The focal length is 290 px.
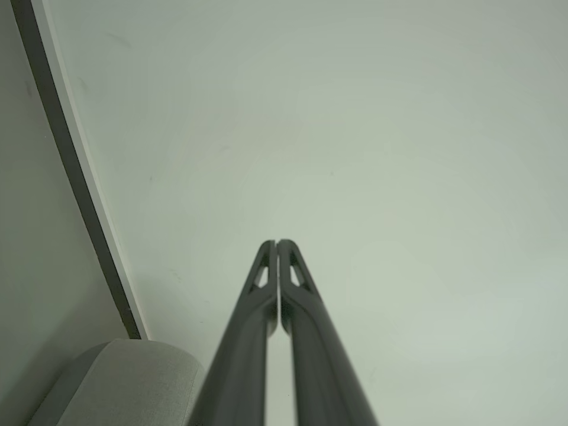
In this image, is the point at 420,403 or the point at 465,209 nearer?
the point at 465,209

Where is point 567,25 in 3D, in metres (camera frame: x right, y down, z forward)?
(0.515, -0.341, 0.521)

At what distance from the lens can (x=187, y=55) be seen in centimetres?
54.6

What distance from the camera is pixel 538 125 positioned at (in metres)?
0.606

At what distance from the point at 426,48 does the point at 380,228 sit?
391 millimetres

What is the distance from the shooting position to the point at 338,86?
57.8cm

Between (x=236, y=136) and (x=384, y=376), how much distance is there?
974 millimetres

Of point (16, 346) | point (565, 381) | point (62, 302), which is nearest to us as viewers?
point (16, 346)

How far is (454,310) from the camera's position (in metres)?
0.866

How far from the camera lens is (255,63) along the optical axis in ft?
1.823

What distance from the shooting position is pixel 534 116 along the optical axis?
598 mm

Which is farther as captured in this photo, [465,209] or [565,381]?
[565,381]

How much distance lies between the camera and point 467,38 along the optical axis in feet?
1.768

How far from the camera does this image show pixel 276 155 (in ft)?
2.103

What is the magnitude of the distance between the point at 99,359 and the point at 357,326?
0.710 m

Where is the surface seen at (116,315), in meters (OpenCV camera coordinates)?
(-0.520, 0.318, 0.857)

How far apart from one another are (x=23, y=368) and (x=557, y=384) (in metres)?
1.700

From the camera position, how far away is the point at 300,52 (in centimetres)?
54.9

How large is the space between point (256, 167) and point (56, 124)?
442mm

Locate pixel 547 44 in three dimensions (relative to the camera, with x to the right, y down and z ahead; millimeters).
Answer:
(488, -313, 538)

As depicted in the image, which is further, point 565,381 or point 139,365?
point 565,381

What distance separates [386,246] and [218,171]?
461 millimetres

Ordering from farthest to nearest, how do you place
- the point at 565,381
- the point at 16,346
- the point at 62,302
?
the point at 565,381 → the point at 62,302 → the point at 16,346
